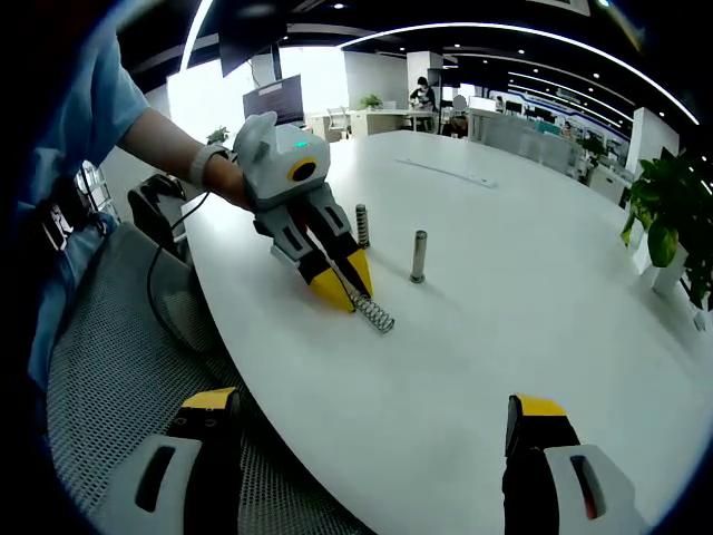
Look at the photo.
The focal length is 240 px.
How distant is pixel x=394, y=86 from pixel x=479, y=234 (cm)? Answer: 564.0cm
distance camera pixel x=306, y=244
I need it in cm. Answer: 21.1cm
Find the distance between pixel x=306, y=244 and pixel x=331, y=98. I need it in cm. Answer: 495.7cm
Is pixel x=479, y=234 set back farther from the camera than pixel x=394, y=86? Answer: no
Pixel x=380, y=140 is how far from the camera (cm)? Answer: 87.0cm
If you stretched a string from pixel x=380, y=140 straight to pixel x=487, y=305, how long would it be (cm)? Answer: 90.8cm
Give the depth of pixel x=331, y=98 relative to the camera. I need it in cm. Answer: 353.9cm
